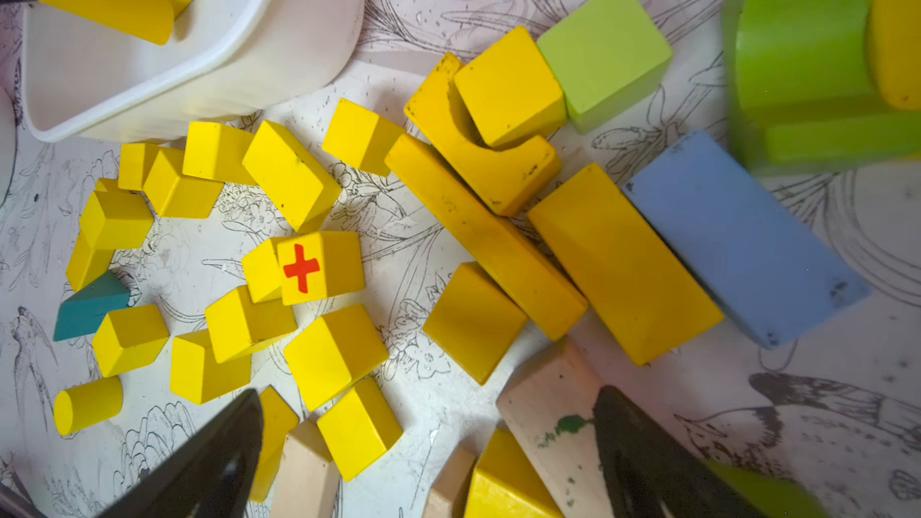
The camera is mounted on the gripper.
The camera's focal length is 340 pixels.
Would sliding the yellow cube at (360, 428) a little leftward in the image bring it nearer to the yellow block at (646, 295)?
No.
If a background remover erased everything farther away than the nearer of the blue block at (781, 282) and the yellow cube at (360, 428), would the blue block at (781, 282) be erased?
No.
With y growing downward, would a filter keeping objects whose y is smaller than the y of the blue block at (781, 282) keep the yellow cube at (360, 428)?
No.
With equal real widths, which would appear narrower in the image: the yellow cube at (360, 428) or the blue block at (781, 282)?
The yellow cube.
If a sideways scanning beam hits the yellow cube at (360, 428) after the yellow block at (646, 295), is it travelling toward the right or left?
Left.
